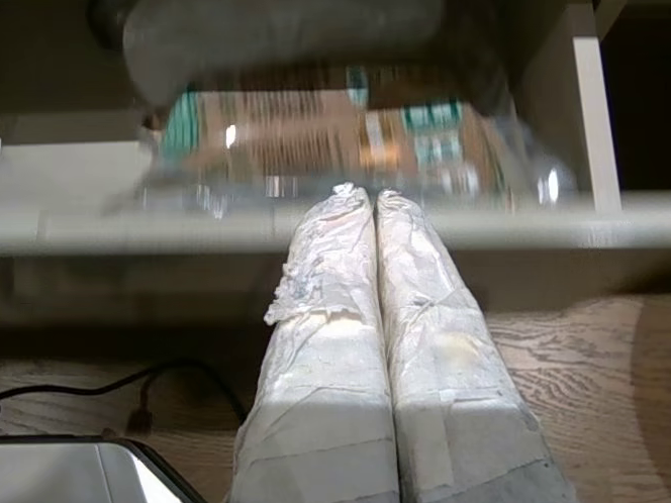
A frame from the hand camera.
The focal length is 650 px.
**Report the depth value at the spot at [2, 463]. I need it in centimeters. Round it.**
That's 62 cm.

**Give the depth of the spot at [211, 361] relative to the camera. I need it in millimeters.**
Close to 894 mm.

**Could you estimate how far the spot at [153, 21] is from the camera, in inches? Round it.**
Roughly 17 in from the viewpoint.

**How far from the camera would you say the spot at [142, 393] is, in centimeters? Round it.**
About 88 cm from the camera.

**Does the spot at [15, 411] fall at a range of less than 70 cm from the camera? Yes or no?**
No.

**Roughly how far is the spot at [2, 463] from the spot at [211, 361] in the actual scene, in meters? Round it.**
Looks like 0.32 m.

